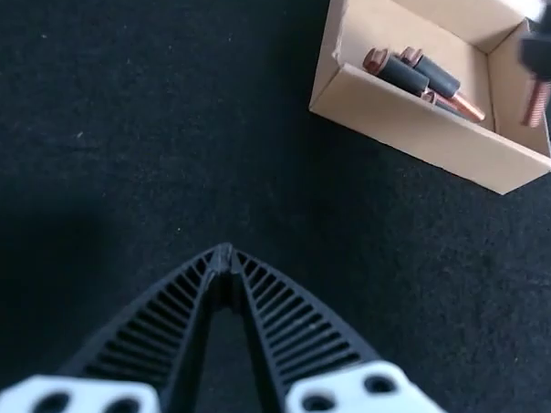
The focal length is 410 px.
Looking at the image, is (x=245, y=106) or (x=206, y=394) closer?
(x=206, y=394)

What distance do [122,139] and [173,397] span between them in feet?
0.467

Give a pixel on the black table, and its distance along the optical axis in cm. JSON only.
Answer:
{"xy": [121, 124], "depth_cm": 19.7}

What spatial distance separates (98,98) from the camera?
0.199 m

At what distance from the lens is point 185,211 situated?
18.8 centimetres

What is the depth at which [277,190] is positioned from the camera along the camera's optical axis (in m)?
0.211

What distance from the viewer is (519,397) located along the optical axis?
20.5 cm

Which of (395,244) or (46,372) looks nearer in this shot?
(46,372)

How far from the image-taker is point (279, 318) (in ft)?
0.321

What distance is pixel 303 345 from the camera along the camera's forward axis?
0.090 meters

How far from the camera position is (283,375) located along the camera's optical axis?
8.3cm

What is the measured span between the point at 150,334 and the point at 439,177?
0.700 ft

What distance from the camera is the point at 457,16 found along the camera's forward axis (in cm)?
31.6

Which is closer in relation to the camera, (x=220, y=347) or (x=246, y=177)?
(x=220, y=347)

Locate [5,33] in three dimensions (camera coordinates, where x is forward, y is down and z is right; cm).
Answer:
(19.7, -8.3, -12.9)

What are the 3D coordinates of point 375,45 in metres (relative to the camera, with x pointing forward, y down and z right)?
(0.289, -0.113, 0.070)

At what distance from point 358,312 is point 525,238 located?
13.4 cm

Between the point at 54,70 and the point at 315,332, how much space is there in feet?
0.592
